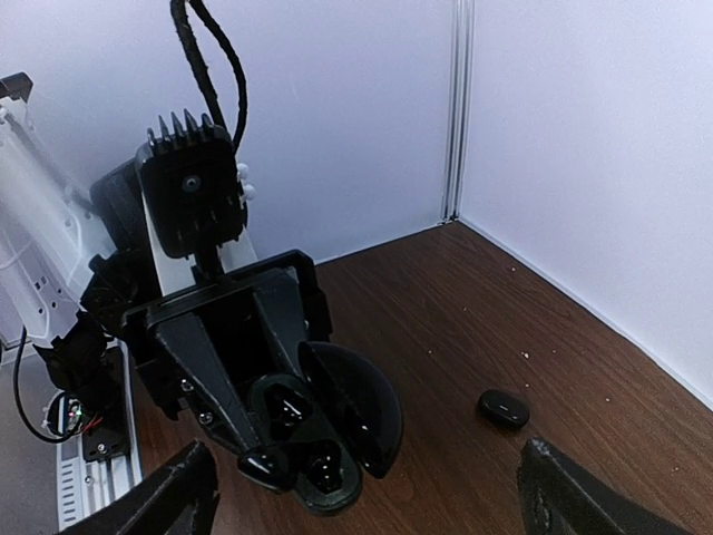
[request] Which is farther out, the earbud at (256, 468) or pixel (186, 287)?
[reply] It's pixel (186, 287).
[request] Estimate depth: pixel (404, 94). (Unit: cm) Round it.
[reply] Pixel (404, 94) sits about 68 centimetres away.
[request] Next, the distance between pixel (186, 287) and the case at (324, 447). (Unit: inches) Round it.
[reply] I'd say 4 inches.
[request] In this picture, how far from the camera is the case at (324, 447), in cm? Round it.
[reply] 10 centimetres from the camera.
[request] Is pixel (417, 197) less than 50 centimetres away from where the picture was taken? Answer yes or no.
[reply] No
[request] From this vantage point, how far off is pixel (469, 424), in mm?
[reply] Roughly 417 millimetres.
